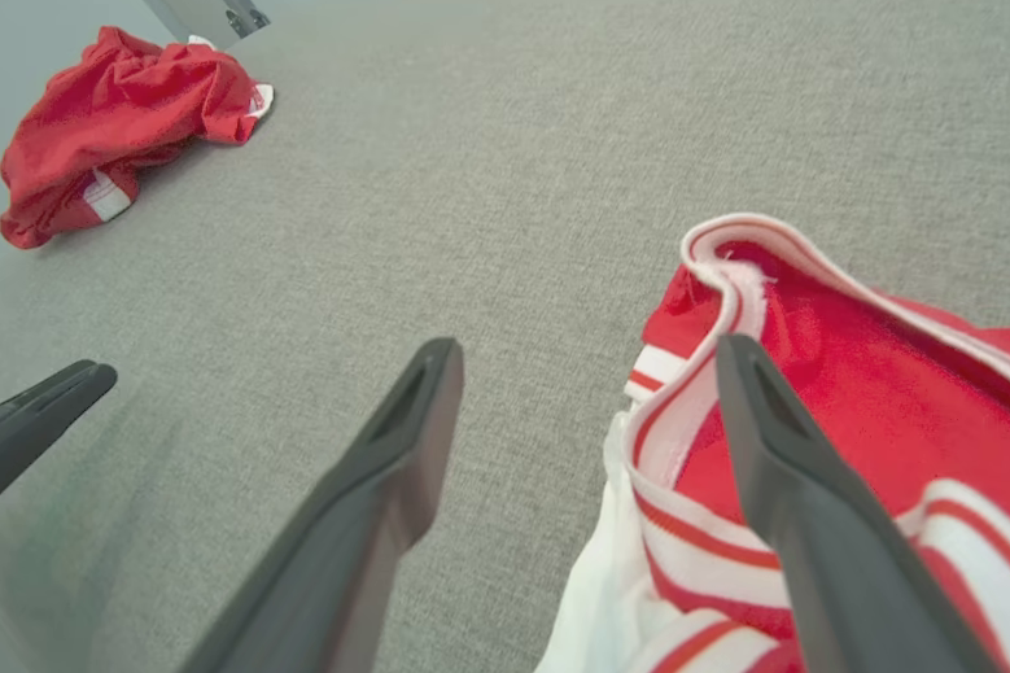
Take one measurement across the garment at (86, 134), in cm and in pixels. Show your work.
Real size ≈ 15.2 cm
Opposite edges: (5, 182), (225, 54)
Apparent size = √((225 − 5)² + (182 − 54)²) = 255 px
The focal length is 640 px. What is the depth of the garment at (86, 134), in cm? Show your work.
Depth = focal length × real size ÷ apparent size = 640 × 15.2 ÷ 255 = 38.1 cm
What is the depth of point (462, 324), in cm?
24.2
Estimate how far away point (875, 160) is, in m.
0.219
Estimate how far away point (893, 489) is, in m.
0.152
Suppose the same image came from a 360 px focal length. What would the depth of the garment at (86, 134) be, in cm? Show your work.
Depth = focal length × real size ÷ apparent size = 360 × 15.2 ÷ 255 = 21.5 cm
